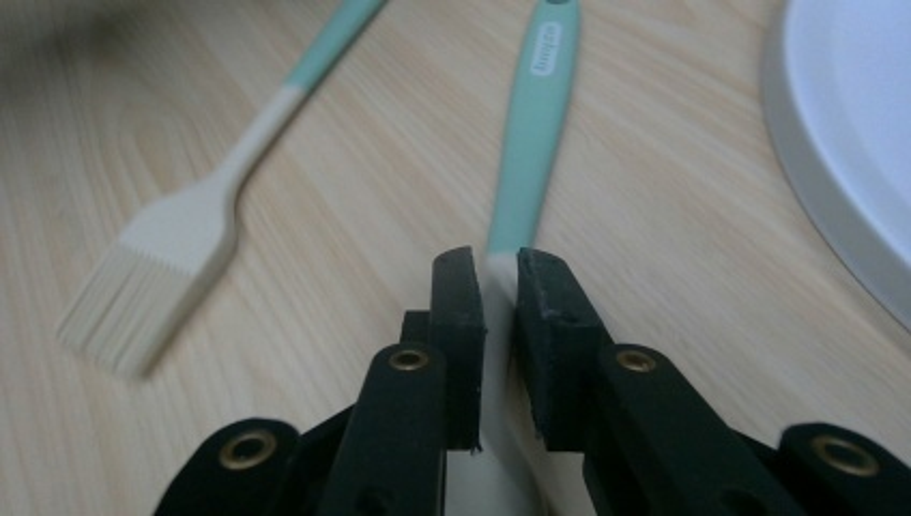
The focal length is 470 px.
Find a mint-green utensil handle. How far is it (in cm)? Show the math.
Pixel: (542, 82)
Edge pixels: (508, 122), (559, 131)
Size in the image = √((559 − 508)² + (131 − 122)²) = 52 px
True size ≈ 1.5 cm
Depth = focal length × true size / size in the image = 470 × 1.5 / 52 = 13.6 cm
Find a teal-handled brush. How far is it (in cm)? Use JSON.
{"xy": [153, 276], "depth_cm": 12.5}
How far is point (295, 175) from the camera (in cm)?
14.3
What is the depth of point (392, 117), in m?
0.15
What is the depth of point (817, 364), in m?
0.10
